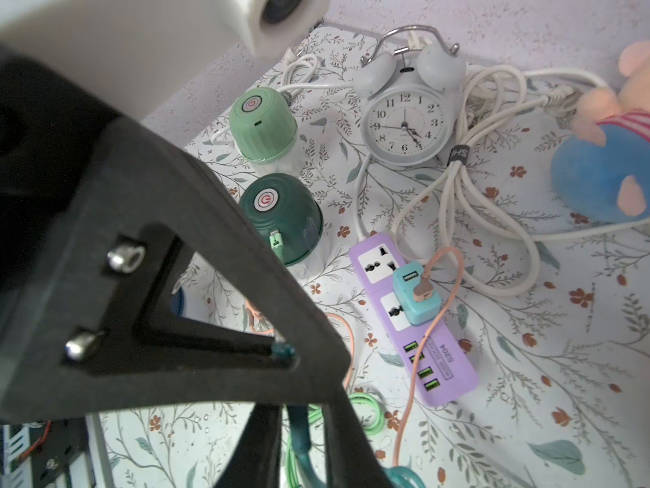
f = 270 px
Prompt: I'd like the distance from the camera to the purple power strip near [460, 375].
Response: 24.0 cm

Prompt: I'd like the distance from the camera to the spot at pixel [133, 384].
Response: 6.0 cm

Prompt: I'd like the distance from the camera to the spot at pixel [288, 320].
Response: 7.3 cm

